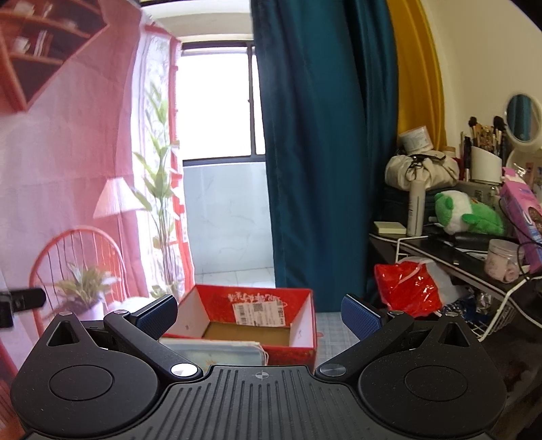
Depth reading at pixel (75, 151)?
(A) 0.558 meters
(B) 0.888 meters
A
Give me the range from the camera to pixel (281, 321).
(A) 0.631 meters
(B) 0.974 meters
A
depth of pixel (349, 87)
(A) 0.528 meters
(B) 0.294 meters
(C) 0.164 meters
A
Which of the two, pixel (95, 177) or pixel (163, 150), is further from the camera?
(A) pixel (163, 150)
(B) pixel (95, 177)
A
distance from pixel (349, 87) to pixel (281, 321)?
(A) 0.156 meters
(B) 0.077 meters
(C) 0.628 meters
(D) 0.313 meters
C
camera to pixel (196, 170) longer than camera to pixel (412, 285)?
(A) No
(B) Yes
B
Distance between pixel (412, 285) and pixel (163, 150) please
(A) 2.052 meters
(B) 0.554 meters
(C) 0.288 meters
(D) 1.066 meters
D
